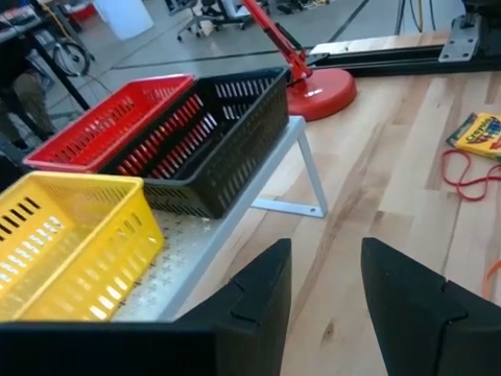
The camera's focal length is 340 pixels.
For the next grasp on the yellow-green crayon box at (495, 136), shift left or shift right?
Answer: right
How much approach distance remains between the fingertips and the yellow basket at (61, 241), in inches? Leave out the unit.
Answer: 6.7
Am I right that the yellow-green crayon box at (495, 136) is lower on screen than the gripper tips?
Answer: no
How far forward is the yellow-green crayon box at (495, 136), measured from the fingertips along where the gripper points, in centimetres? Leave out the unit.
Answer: 32.1
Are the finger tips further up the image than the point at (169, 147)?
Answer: no
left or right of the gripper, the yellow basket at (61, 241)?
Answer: left
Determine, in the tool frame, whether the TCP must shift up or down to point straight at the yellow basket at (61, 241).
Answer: down
